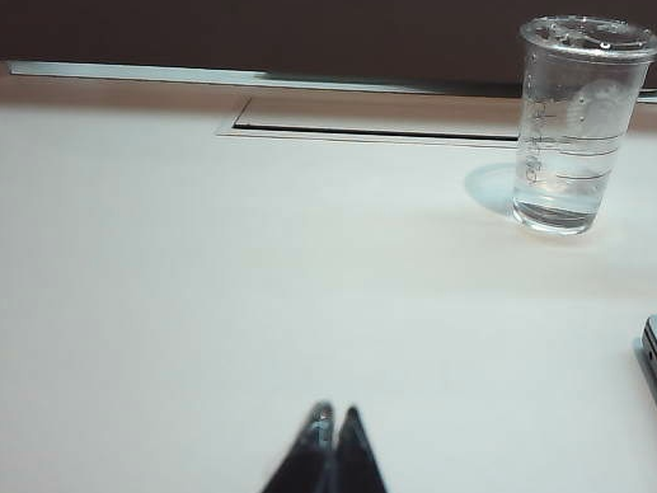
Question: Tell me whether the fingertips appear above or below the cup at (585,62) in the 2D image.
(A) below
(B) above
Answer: (A)

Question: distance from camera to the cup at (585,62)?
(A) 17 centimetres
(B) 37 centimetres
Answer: (B)

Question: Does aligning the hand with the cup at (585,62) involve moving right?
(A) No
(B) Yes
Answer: (B)

